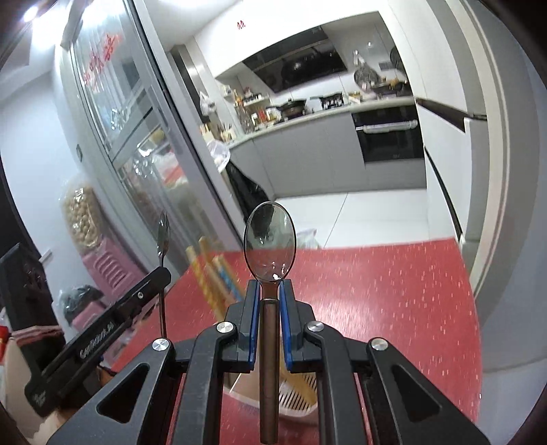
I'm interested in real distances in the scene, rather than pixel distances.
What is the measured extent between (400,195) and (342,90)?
3.916 ft

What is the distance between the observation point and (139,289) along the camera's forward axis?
0.140 meters

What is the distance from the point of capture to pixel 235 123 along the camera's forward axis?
7.099ft

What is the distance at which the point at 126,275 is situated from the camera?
4.043 feet

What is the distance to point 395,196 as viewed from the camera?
152.4 cm

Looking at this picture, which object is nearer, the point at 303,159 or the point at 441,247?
the point at 441,247

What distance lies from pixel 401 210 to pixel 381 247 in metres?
1.219

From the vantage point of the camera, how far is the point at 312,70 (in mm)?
1651

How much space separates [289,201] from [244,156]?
667mm

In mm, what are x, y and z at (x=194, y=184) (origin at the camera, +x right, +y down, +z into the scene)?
(-205, -137, 551)

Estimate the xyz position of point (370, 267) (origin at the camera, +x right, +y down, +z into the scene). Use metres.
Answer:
(0.205, 0.068, 0.384)

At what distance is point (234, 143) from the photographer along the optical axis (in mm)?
2000

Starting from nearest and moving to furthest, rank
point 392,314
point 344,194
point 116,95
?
point 392,314, point 116,95, point 344,194

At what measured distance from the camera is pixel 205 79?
1884mm

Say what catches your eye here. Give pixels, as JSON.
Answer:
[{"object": "utensil holder", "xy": [297, 397]}]

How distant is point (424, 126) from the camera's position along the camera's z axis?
70.8cm

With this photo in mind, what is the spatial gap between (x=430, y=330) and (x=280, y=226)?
294 millimetres

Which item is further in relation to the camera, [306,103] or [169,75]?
[306,103]
